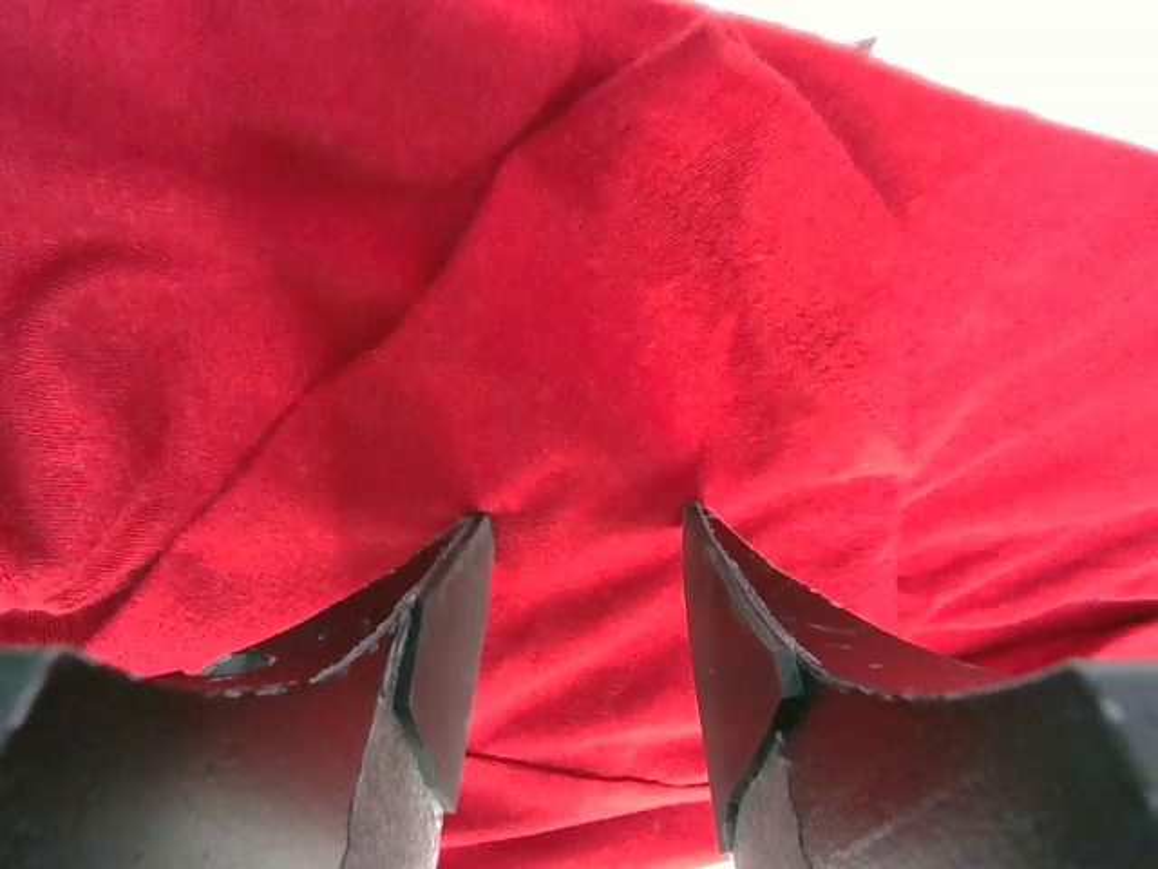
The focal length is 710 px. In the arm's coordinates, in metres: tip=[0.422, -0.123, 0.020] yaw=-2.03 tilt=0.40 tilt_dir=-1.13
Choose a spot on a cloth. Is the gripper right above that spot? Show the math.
Cloth: at (597, 272)
Spot straight below the gripper: (581, 526)
Gap right in the picture: about 0.004 m
Gap up in the picture: about 0.055 m
Picture right, in the arm's axes = (cos(yaw), sin(yaw)) = (cos(-2.03), sin(-2.03)) = (-0.443, -0.896)
Picture up, in the arm's axes = (-sin(yaw), cos(yaw)) = (0.896, -0.443)
Move = gap right * picture right + gap up * picture up = 0.004 * (-0.443, -0.896) + 0.055 * (0.896, -0.443) = (0.048, -0.028) m
New position = tip + move = (0.422, -0.123) + (0.048, -0.028) = (0.470, -0.151) m
Length of the move = sqrt(0.048^2 + (-0.028)^2) = 0.056 m
Lined up (within 0.02 m)? 0.056 >= 0.02, so no
